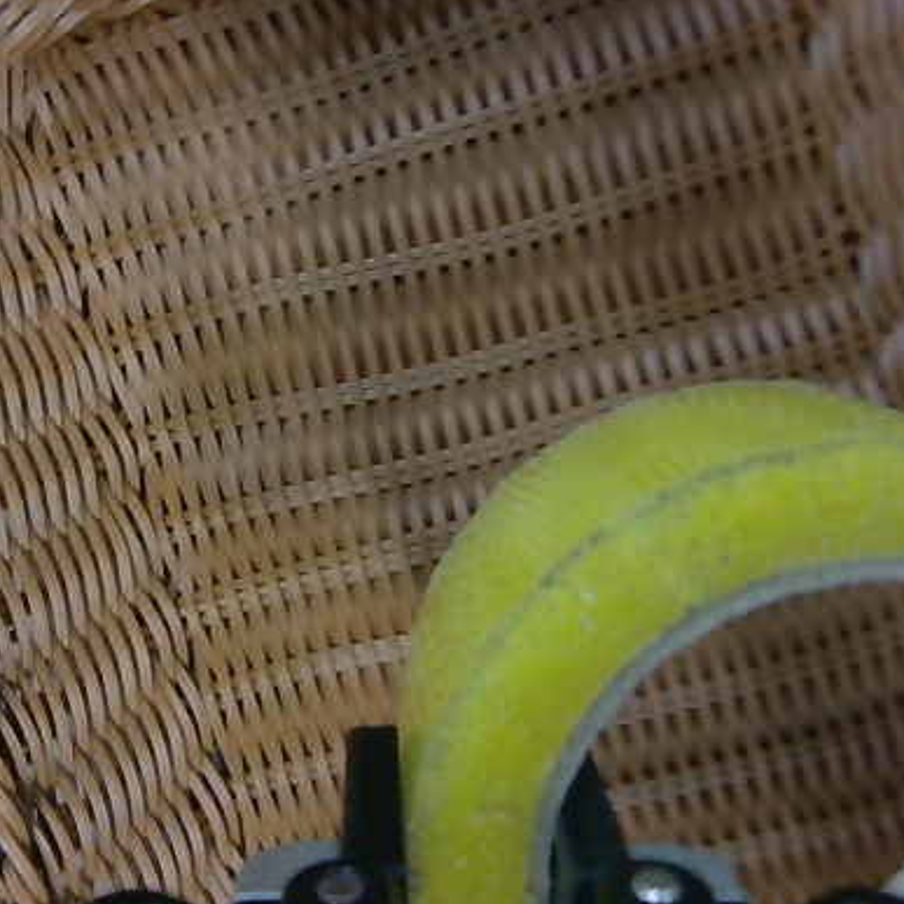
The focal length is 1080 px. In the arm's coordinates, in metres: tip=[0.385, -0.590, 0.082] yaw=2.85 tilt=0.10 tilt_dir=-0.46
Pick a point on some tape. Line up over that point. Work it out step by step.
Tape: pixel (704, 505)
Going straight down, the gripper lands at: (463, 798)
Gap right in the picture ≈ 0.028 m
Gap up in the picture ≈ 0.050 m
Picture right, in the arm's axes = (cos(yaw), sin(yaw)) = (cos(2.85), sin(2.85)) = (-0.958, 0.287)
Picture up, in the arm's axes = (-sin(yaw), cos(yaw)) = (-0.287, -0.958)
Move = gap right · picture right + gap up · picture up = 0.028 · (-0.958, 0.287) + 0.050 · (-0.287, -0.958) = (-0.041, -0.040) m
New position = tip + move = (0.385, -0.590) + (-0.041, -0.040) = (0.344, -0.630) m
Distance to move = √((-0.041)² + (-0.040)²) = 0.057 m
Lined up to begin with (within 0.02 m)? 0.057 ≥ 0.02, so no
